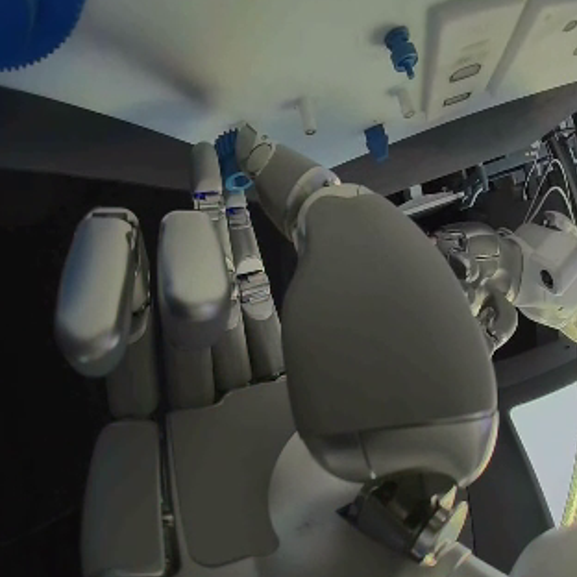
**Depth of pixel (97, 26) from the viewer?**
about 5.2 cm

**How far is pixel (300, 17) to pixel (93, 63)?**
about 9.1 cm

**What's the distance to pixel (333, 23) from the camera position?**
about 8.4 cm

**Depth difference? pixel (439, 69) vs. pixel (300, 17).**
about 3.5 cm

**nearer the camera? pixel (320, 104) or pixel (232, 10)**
pixel (232, 10)

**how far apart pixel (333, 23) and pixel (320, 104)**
about 6.5 cm

